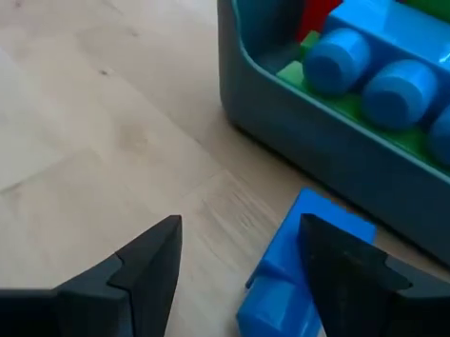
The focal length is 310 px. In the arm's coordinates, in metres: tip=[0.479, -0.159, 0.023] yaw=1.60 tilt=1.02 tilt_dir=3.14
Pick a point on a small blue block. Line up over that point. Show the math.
Small blue block: pixel (295, 267)
Going straight down, the gripper lands at: (232, 261)
Offset right in the image ≈ 0.018 m
Offset up in the image ≈ -0.014 m
Image right, in the arm's axes = (cos(yaw), sin(yaw)) = (cos(1.60), sin(1.60)) = (-0.029, 1.000)
Image up, in the arm's axes = (-sin(yaw), cos(yaw)) = (-1.000, -0.029)
Move = offset right × image right + offset up × image up = 0.018 × (-0.029, 1.000) + (-0.014) × (-1.000, -0.029) = (0.013, 0.018) m
Target = tip + move = (0.479, -0.159) + (0.013, 0.018) = (0.492, -0.141) m
Distance to move = √(0.013² + 0.018²) = 0.022 m
Lined up already (within 0.02 m)? 0.022 ≥ 0.02, so no
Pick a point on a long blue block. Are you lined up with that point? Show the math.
Long blue block: pixel (400, 90)
Going straight down, the gripper lands at: (232, 261)
Offset right in the image ≈ 0.067 m
Offset up in the image ≈ 0.053 m
Image right, in the arm's axes = (cos(yaw), sin(yaw)) = (cos(1.60), sin(1.60)) = (-0.029, 1.000)
Image up, in the arm's axes = (-sin(yaw), cos(yaw)) = (-1.000, -0.029)
Move = offset right × image right + offset up × image up = 0.067 × (-0.029, 1.000) + 0.053 × (-1.000, -0.029) = (-0.055, 0.065) m
Target = tip + move = (0.479, -0.159) + (-0.055, 0.065) = (0.424, -0.094) m
Distance to move = √((-0.055)² + 0.065²) = 0.085 m
Lined up (within 0.02 m)? 0.085 ≥ 0.02, so no
